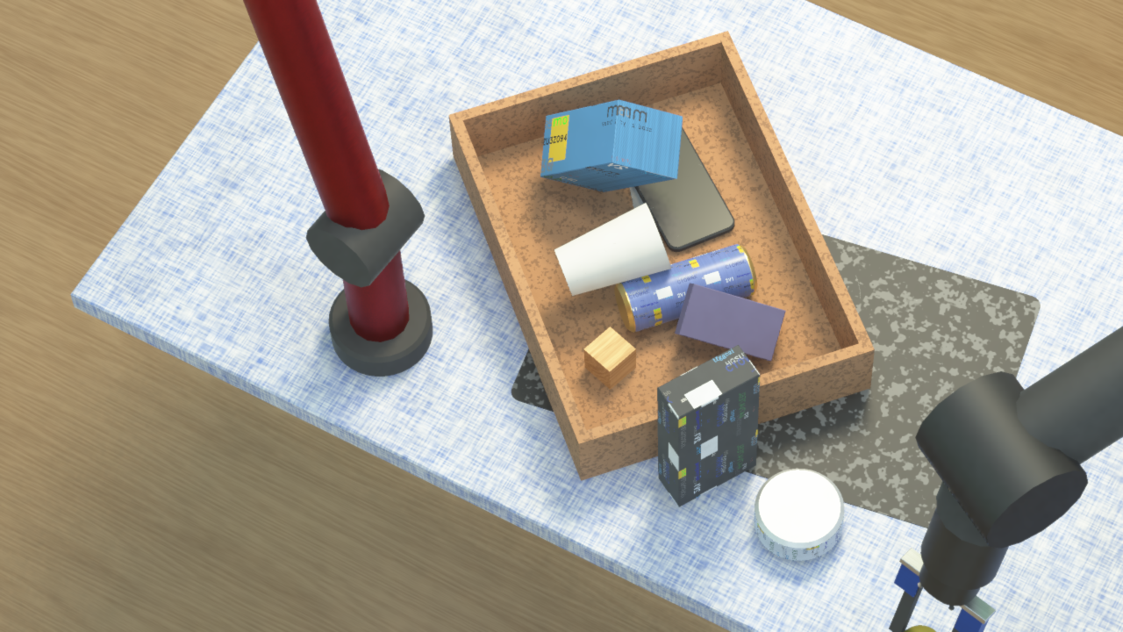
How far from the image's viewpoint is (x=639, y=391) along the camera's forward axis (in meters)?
3.147

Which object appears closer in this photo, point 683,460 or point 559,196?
point 683,460

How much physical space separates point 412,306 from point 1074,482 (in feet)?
2.550

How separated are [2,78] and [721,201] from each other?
1496 millimetres

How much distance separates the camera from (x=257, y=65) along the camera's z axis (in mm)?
3366

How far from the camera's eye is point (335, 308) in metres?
3.171

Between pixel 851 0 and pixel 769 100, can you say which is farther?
pixel 851 0

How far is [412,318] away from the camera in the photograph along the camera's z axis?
3162 mm

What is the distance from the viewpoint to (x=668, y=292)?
10.319ft

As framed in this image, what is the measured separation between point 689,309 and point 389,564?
99.5 cm

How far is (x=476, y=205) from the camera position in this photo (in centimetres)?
323.5

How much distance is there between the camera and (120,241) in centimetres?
326.0

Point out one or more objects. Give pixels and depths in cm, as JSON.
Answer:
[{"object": "box", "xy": [708, 425], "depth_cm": 297.6}]

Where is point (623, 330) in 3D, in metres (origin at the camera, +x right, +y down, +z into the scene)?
(0.061, 0.014, 3.183)

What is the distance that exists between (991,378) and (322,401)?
0.762 meters

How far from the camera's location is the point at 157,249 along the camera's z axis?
3254mm

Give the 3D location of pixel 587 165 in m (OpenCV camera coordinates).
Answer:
(0.025, -0.148, 3.157)

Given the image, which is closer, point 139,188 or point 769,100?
point 769,100
